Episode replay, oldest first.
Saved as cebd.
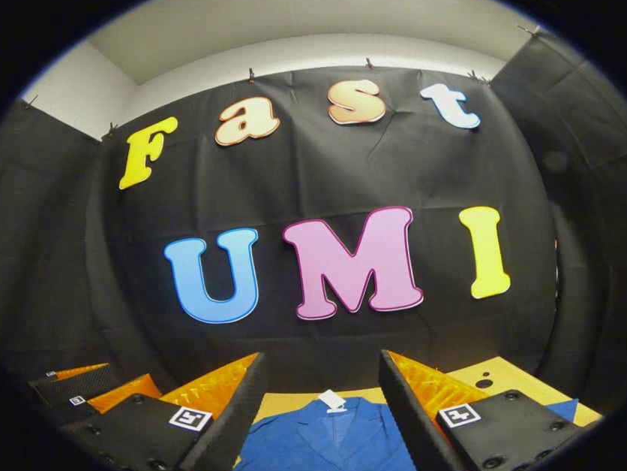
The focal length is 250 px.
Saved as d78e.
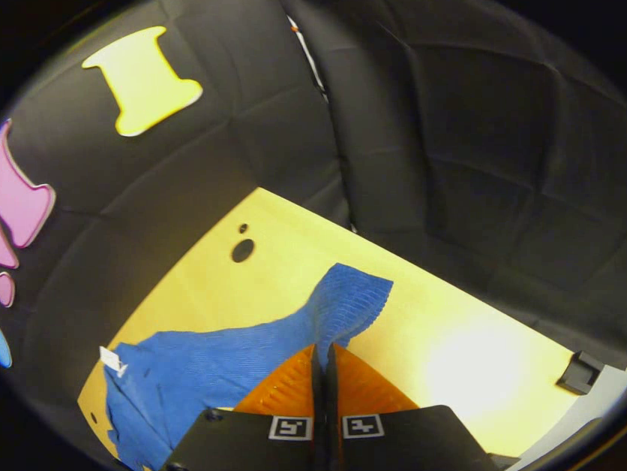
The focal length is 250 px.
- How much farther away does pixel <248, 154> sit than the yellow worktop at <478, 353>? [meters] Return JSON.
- {"result_m": 0.309}
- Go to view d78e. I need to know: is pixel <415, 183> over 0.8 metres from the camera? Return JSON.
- {"result": false}
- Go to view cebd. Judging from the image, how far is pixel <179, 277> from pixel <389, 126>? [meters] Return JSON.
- {"result_m": 0.885}
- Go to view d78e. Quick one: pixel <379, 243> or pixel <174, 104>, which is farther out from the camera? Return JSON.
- {"result": "pixel <379, 243>"}
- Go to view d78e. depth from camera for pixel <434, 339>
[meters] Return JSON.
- {"result_m": 0.226}
